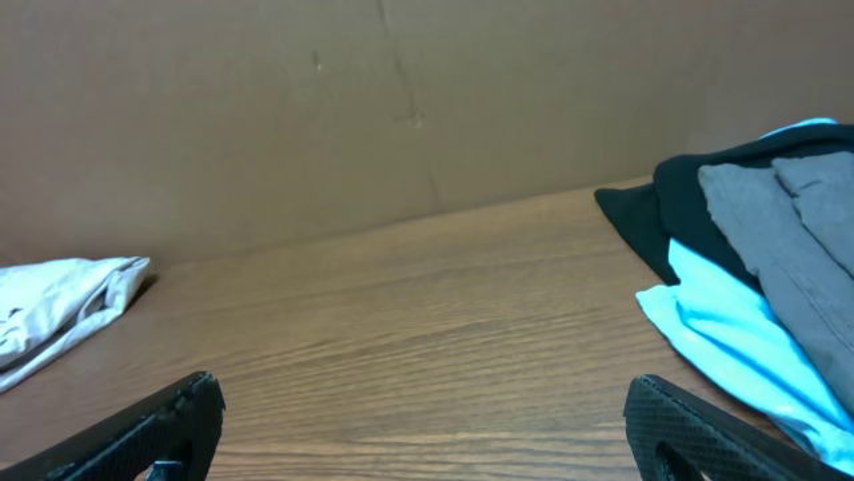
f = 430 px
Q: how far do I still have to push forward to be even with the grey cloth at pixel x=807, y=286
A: 7 in
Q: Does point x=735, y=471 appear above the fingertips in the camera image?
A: no
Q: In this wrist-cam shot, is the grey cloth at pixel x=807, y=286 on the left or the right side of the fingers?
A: right
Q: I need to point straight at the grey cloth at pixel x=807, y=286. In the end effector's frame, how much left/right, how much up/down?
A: right by 10 in, then down by 3 in
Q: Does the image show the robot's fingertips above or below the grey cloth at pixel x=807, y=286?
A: below
